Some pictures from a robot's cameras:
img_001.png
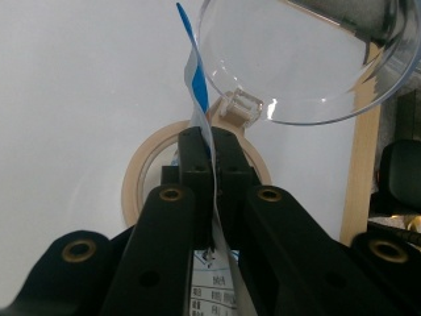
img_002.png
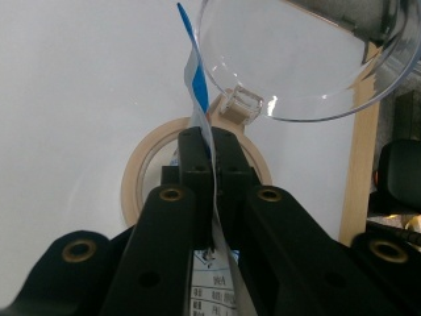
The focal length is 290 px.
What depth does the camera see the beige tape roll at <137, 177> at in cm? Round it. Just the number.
14
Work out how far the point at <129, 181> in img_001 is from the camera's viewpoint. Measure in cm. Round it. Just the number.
14
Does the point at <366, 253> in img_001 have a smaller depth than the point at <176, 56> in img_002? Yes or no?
Yes.
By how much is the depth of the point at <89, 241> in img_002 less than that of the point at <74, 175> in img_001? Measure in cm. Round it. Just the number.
15
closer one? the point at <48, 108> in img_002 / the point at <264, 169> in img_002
point at <264, 169> in img_002
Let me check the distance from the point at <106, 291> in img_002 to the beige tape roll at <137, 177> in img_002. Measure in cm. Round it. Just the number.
8
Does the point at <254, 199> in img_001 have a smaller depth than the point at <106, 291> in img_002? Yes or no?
No.
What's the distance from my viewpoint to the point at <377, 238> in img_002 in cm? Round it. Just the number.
7
